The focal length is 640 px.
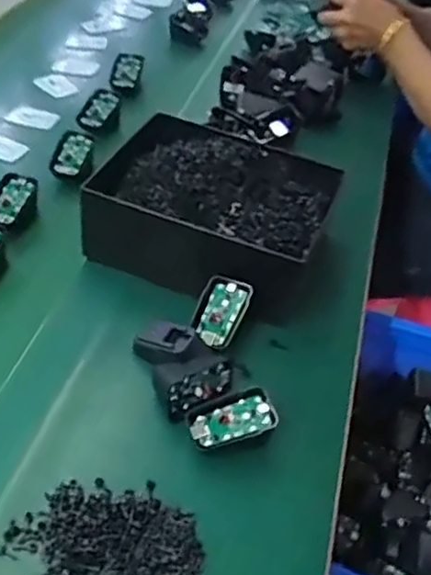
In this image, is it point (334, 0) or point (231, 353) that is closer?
point (231, 353)

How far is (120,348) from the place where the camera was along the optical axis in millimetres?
597

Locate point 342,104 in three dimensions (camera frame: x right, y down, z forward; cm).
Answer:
(19.1, -27.5, 102.8)

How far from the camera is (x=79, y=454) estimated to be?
0.494m

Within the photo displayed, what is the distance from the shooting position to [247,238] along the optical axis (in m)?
0.643

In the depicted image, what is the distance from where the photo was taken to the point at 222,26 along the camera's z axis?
1297mm

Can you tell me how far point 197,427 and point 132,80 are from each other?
64.2cm

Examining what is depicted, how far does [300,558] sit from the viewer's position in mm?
539

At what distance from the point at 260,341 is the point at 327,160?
398mm

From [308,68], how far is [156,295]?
0.498 meters

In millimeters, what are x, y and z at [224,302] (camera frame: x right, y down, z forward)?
(8, 16, 623)

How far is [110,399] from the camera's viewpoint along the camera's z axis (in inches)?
21.51

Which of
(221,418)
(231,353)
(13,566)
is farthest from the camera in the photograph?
(231,353)

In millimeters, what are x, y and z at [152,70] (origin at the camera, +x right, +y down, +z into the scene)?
(-116, -386, 1197)

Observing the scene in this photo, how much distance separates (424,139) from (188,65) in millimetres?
425

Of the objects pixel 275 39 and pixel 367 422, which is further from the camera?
pixel 275 39

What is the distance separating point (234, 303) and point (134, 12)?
2.950ft

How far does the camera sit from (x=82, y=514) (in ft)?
1.496

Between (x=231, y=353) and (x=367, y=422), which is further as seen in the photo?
(x=367, y=422)

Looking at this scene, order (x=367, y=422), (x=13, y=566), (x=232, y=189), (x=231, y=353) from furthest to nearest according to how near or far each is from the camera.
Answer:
(x=367, y=422) → (x=232, y=189) → (x=231, y=353) → (x=13, y=566)

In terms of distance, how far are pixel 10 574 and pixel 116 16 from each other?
1.047m

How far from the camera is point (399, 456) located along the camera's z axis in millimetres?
810

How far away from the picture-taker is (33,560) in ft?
1.410
